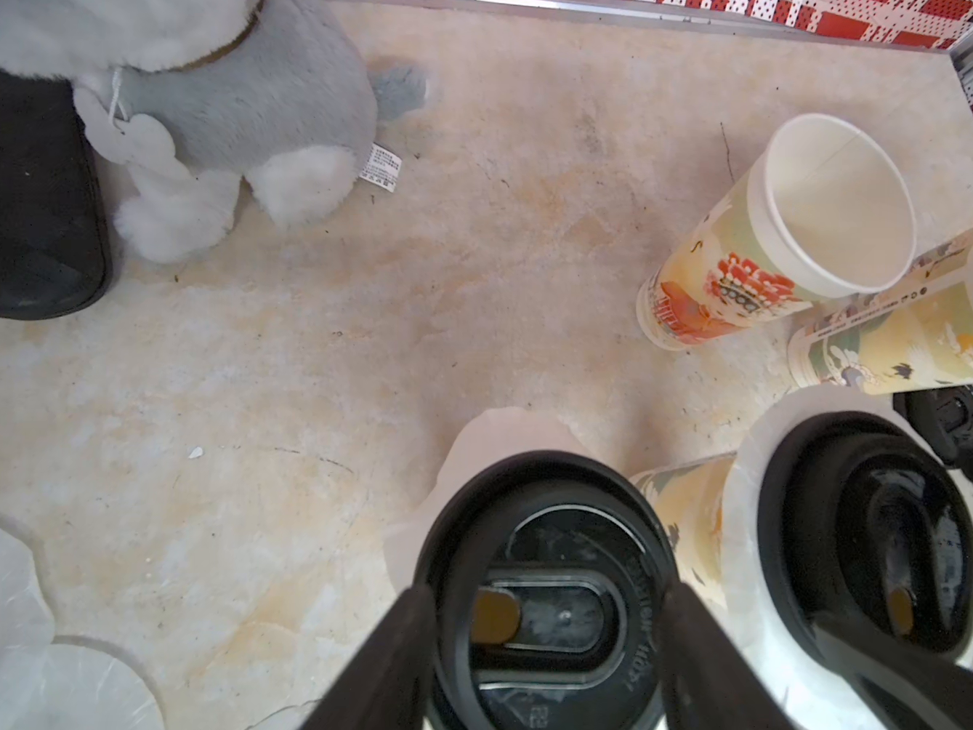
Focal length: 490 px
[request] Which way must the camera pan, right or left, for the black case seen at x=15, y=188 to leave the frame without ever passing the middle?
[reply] Right
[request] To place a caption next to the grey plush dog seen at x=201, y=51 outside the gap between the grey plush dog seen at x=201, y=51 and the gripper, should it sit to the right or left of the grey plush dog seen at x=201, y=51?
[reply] Left
